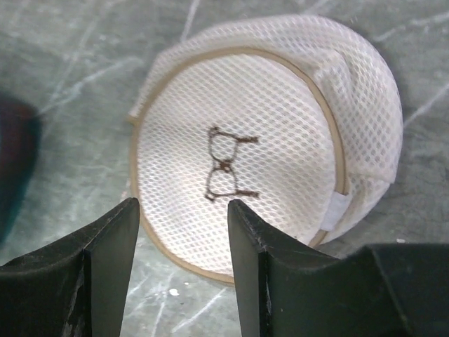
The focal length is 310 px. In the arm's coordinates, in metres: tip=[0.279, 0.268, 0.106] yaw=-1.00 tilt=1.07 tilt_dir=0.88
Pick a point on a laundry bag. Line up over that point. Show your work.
Laundry bag: pixel (266, 112)
Spot straight below the gripper: (249, 205)
Offset right in the image ~ 0.024 m
Offset up in the image ~ 0.060 m
Image right, in the arm's axes = (cos(yaw), sin(yaw)) = (cos(-1.00), sin(-1.00)) = (0.540, -0.841)
Image up, in the arm's axes = (-sin(yaw), cos(yaw)) = (0.841, 0.540)
Move = offset right * image right + offset up * image up = 0.024 * (0.540, -0.841) + 0.060 * (0.841, 0.540) = (0.063, 0.012) m
Goal = tip + move = (0.279, 0.268) + (0.063, 0.012) = (0.342, 0.280) m
Distance to move = sqrt(0.063**2 + 0.012**2) = 0.064 m
Lined up already (within 0.02 m)? 0.064 >= 0.02, so no
